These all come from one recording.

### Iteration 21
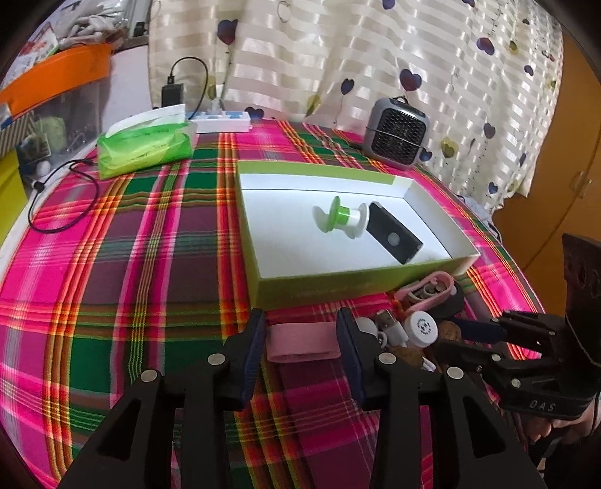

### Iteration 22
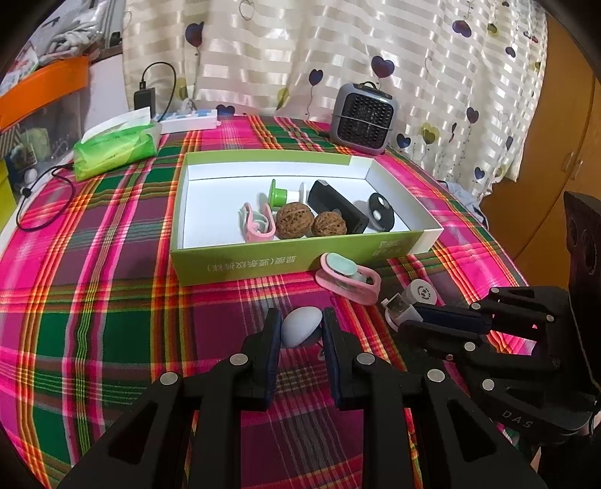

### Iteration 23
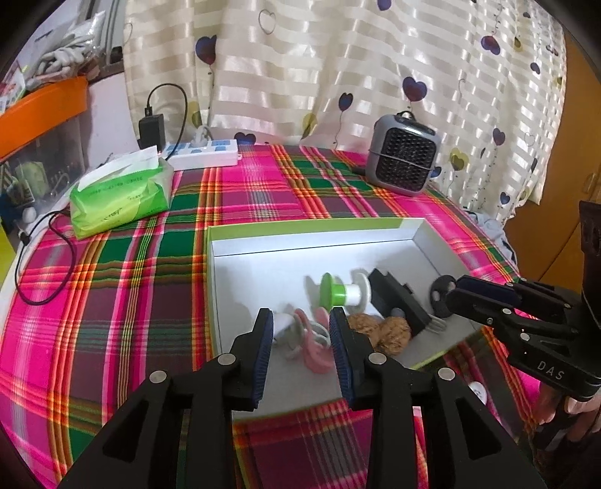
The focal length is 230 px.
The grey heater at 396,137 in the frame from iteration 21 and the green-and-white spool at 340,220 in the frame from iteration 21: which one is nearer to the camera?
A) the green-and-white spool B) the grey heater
A

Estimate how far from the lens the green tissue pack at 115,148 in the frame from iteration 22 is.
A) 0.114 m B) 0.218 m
B

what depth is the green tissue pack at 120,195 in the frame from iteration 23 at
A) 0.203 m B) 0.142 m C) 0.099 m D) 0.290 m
A

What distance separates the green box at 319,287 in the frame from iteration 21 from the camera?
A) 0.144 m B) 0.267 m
A

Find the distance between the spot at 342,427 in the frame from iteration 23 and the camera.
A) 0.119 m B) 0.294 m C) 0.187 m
A

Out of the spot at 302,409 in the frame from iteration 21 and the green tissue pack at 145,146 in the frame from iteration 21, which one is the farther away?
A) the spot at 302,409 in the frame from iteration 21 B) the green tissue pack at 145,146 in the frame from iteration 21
B

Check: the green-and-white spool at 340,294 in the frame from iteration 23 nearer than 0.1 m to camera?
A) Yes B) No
B

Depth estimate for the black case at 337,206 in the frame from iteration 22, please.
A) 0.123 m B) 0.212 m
B

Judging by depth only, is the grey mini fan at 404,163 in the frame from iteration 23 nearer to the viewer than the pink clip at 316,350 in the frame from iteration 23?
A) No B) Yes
A

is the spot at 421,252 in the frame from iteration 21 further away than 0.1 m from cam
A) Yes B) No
A

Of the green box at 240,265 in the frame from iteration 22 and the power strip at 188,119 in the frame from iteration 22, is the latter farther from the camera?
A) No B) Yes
B

